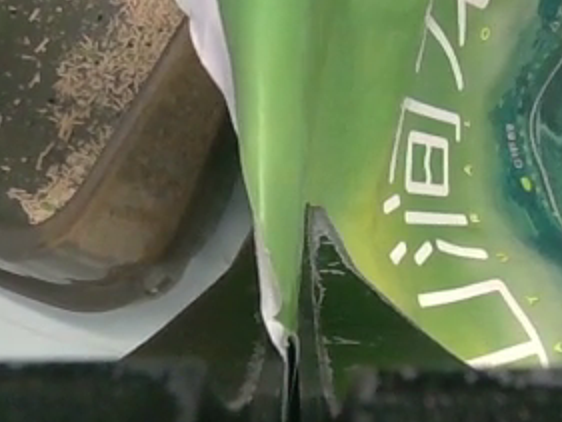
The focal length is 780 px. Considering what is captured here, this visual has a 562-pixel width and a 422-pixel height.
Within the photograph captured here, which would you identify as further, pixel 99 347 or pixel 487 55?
pixel 99 347

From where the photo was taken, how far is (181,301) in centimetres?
43.3

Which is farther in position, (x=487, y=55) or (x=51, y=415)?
(x=487, y=55)

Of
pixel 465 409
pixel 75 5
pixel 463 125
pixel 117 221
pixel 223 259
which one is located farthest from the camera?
pixel 75 5

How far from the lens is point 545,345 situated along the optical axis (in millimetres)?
193

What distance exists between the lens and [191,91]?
34.0cm

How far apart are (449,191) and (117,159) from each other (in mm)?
185

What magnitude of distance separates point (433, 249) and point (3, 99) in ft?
1.26

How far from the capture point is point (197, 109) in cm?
34.5

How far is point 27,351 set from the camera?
1.539ft

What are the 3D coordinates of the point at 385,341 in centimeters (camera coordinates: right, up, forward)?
(1.1, -1.4, 8.6)

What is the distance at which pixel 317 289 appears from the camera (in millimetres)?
103

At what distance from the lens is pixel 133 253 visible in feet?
1.18

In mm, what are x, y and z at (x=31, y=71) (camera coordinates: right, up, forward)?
(-154, 87, 479)

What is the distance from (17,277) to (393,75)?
0.28m

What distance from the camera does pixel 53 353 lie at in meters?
0.46

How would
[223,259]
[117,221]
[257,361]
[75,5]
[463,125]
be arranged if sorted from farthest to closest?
1. [75,5]
2. [223,259]
3. [117,221]
4. [463,125]
5. [257,361]

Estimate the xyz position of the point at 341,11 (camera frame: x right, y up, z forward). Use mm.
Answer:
(12, 39, 147)

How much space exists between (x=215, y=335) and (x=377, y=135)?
7.9 cm

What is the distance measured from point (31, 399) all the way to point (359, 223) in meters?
0.12

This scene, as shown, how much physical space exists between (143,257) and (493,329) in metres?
0.21

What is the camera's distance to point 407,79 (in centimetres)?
16.5

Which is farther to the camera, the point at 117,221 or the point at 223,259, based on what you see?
the point at 223,259
